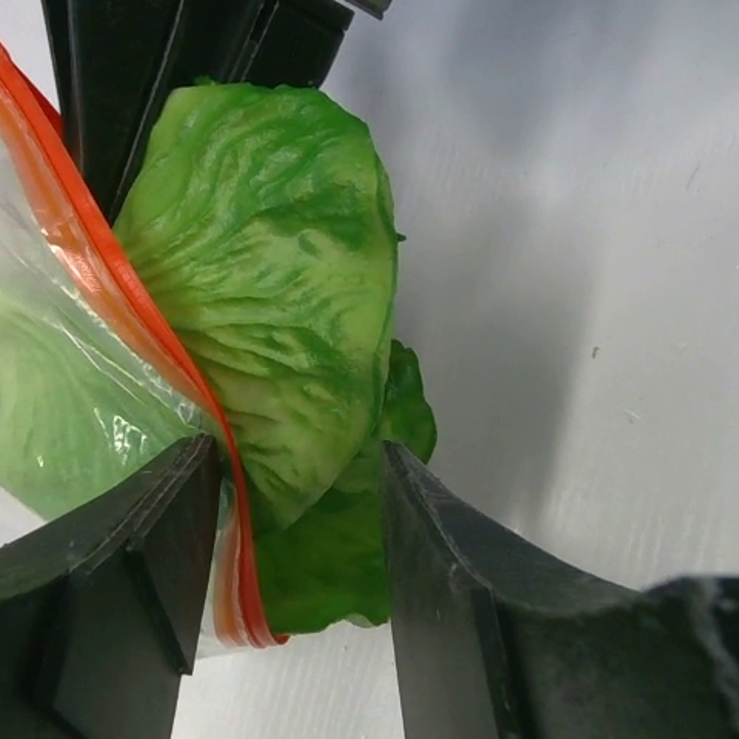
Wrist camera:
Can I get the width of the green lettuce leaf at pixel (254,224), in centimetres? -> 5.2 cm.
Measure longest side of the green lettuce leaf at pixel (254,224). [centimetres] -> 8.9 cm.
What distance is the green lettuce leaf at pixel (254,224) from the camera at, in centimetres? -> 14.5 cm.
